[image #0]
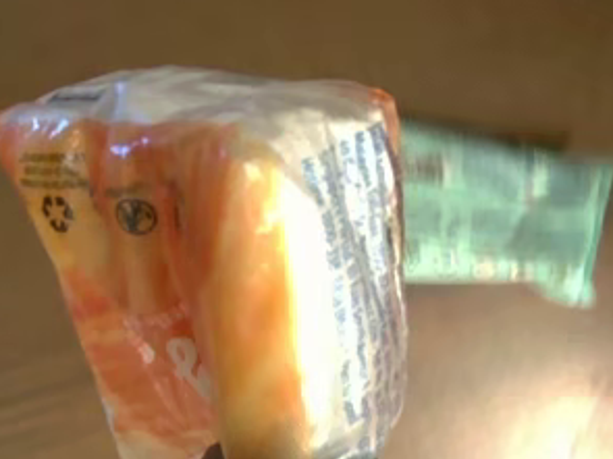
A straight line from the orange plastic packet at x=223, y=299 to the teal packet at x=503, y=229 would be 13.0 inches long.
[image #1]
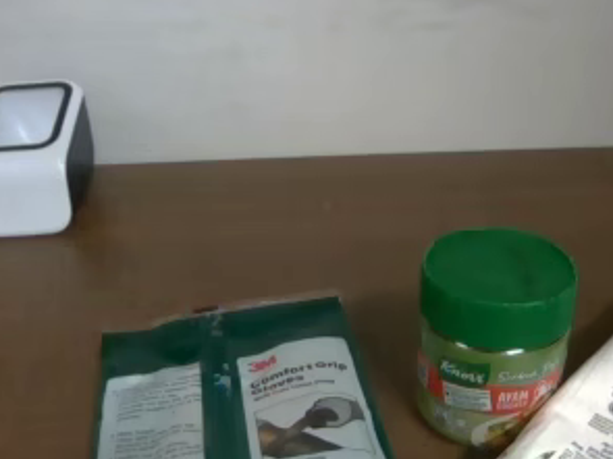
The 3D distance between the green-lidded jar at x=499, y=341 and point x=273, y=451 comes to 4.2 inches.
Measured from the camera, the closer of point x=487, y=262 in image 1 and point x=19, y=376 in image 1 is point x=487, y=262 in image 1.
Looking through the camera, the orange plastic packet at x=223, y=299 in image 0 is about 2.9 inches away.
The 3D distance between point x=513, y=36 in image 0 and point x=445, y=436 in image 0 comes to 9.1 inches.
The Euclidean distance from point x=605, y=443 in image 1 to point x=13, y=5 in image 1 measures 21.8 inches.
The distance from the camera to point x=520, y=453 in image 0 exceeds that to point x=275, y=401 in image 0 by 12.7 inches.
